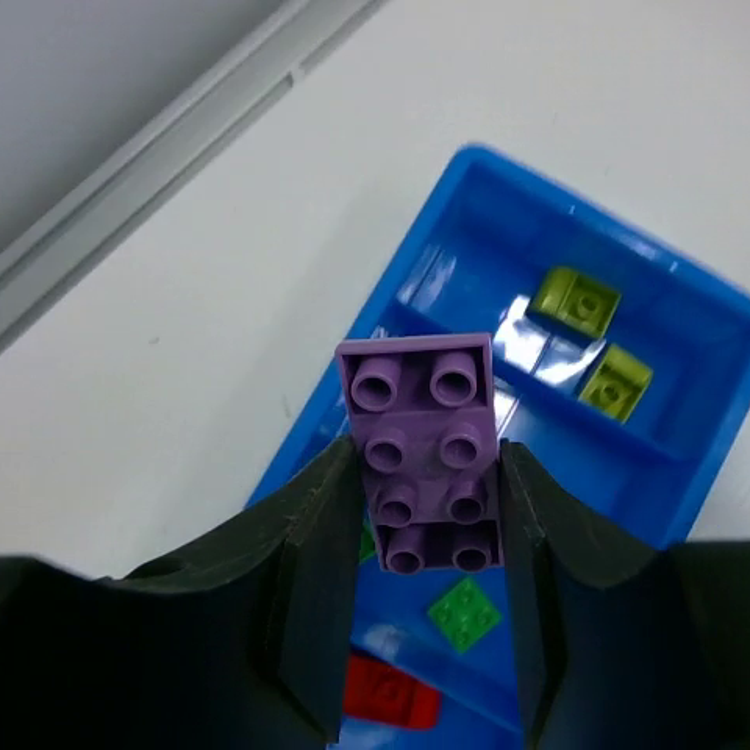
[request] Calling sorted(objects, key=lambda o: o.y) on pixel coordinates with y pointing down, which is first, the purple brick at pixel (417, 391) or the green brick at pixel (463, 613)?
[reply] The purple brick
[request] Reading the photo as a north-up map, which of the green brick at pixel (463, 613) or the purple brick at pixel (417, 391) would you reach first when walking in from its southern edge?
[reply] The green brick
